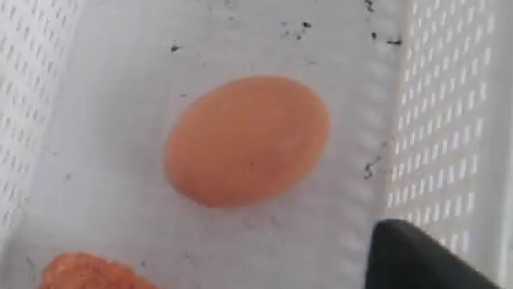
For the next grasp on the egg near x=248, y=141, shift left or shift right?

right

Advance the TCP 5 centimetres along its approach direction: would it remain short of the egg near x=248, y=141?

yes

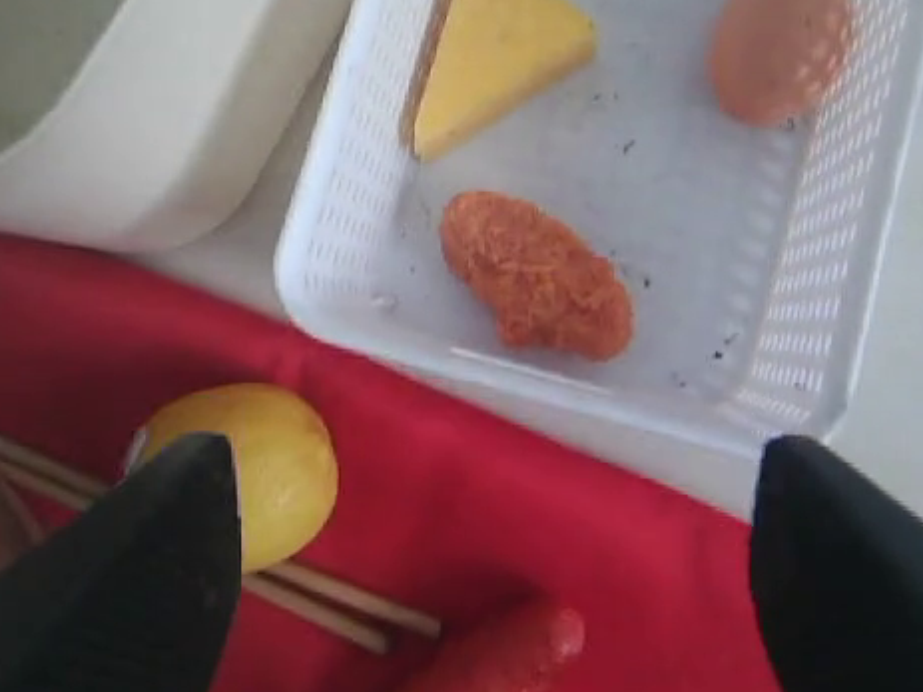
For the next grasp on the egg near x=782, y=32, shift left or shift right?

right

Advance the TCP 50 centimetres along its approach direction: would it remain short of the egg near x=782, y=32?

no

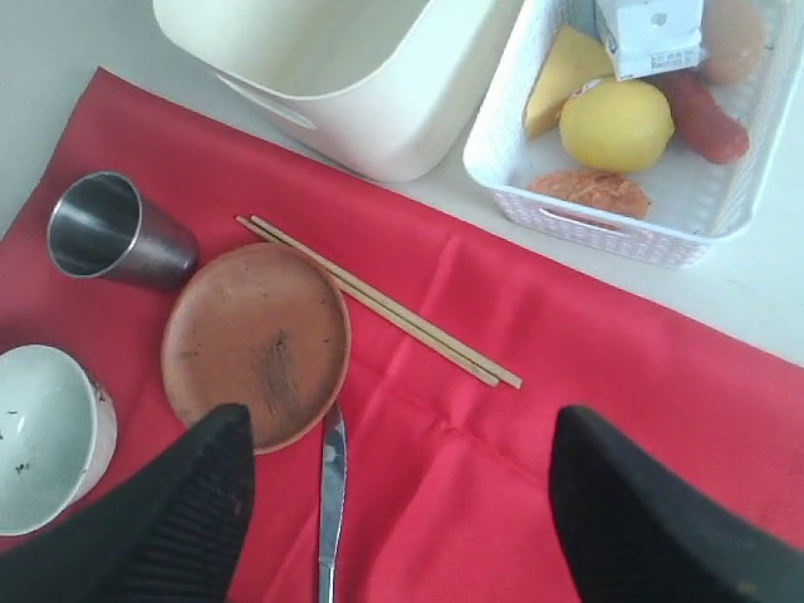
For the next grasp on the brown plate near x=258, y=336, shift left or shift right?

left

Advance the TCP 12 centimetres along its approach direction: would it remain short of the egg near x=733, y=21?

yes

